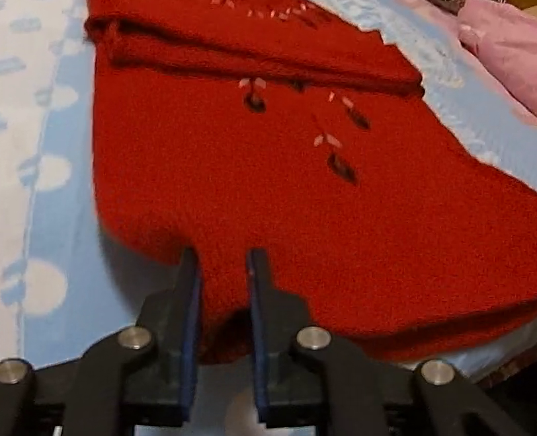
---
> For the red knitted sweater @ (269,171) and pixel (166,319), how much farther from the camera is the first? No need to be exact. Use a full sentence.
How much farther the red knitted sweater @ (269,171) is than pixel (166,319) from the camera: 16 cm.
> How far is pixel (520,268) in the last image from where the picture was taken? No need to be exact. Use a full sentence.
Seen from the camera, pixel (520,268) in the last image lies at a depth of 25 cm.
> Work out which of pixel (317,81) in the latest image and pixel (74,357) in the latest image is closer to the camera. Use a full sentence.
In the comparison between pixel (317,81) in the latest image and pixel (74,357) in the latest image, the closer to the camera is pixel (74,357) in the latest image.
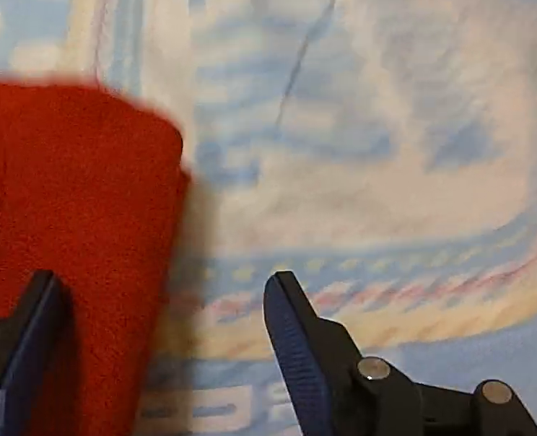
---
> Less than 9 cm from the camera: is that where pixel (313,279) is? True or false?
False
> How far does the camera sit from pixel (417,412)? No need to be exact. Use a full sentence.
The distance between the lens and pixel (417,412) is 7 cm.
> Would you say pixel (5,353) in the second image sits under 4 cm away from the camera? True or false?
False
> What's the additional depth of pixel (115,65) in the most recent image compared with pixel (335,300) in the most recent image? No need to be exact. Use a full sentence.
Pixel (115,65) in the most recent image is farther from the camera than pixel (335,300) in the most recent image by 4 cm.
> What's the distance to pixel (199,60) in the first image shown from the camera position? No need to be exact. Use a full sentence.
The camera depth at pixel (199,60) in the first image shown is 31 cm.
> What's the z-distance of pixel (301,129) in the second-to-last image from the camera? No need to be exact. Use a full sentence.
The estimated depth of pixel (301,129) in the second-to-last image from the camera is 30 cm.
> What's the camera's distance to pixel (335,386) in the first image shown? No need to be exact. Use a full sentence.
The distance between the camera and pixel (335,386) in the first image shown comes out to 7 cm.
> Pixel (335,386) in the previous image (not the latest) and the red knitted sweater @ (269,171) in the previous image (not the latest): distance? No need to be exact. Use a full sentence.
A string stretched from pixel (335,386) in the previous image (not the latest) to the red knitted sweater @ (269,171) in the previous image (not the latest) would measure 19 cm.
